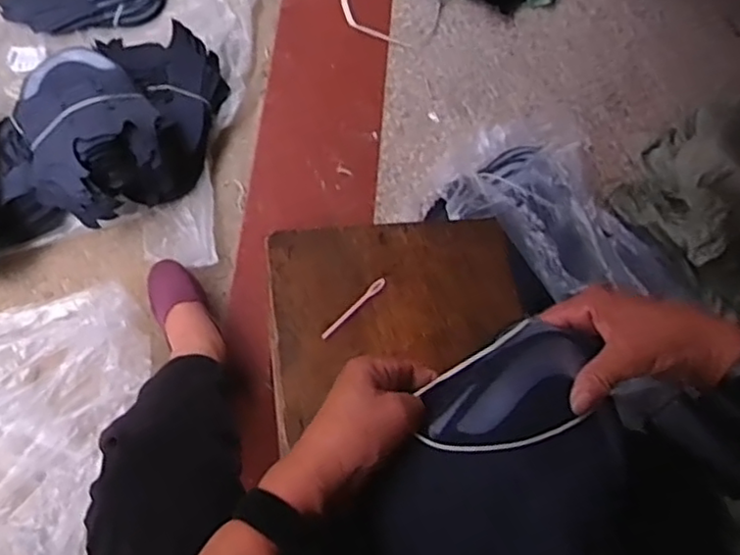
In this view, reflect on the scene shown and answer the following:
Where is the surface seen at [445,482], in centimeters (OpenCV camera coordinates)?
(5.0, 13.7, 44.2)

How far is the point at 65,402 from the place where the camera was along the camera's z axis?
2.892ft

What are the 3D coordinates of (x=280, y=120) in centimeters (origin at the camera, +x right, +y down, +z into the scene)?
(-15.7, -27.5, 112.4)

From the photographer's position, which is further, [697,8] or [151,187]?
[697,8]

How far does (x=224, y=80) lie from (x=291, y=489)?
0.932 m

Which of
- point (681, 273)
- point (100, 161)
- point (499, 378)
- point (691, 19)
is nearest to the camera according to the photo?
point (499, 378)

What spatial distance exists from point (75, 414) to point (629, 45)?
1.174m

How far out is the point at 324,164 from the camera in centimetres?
109.9

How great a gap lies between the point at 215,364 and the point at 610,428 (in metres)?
0.516

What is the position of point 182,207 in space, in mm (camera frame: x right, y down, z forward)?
(-307, -115, 1050)

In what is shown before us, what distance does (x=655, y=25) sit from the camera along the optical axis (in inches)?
52.36

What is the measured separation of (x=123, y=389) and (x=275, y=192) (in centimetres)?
38.9

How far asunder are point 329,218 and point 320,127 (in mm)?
175

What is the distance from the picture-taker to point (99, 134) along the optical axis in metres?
0.910

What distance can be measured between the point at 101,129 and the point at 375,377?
2.222 ft

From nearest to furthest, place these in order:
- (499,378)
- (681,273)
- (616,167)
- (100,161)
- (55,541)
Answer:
(499,378) < (55,541) < (100,161) < (681,273) < (616,167)

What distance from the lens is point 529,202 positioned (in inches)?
41.04

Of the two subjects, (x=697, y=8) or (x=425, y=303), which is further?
(x=697, y=8)

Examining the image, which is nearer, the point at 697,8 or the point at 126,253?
the point at 126,253

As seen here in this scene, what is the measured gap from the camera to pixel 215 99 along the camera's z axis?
3.612 feet

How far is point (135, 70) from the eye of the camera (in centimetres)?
106.1

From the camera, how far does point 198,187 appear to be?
1068 millimetres

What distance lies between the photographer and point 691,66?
4.254 feet
